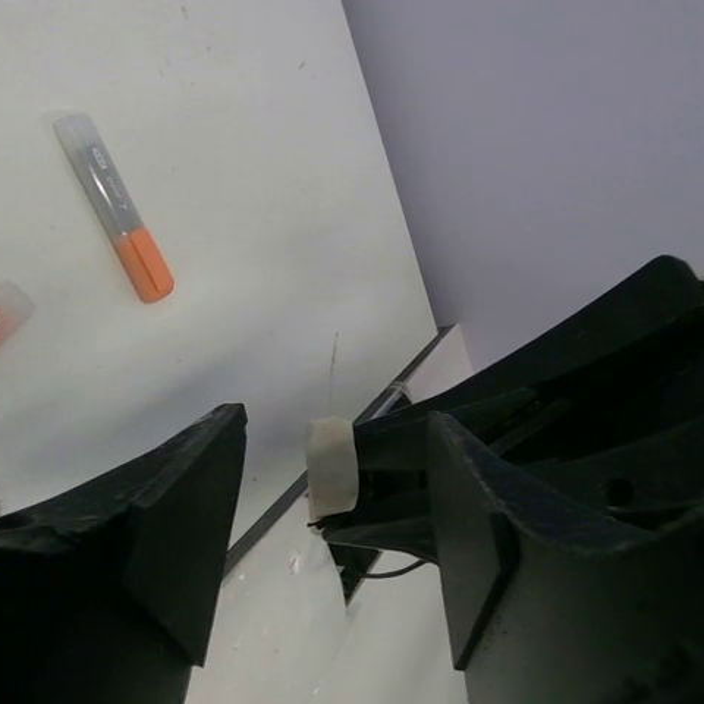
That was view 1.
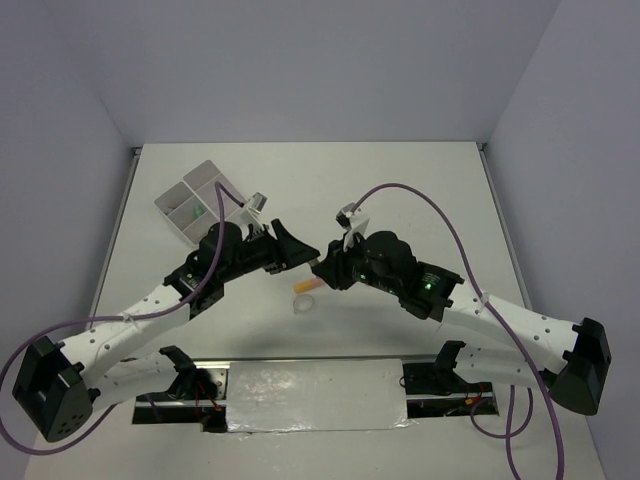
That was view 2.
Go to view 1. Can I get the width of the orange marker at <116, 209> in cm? 2 centimeters
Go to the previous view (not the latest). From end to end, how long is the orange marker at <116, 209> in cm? 12 centimeters
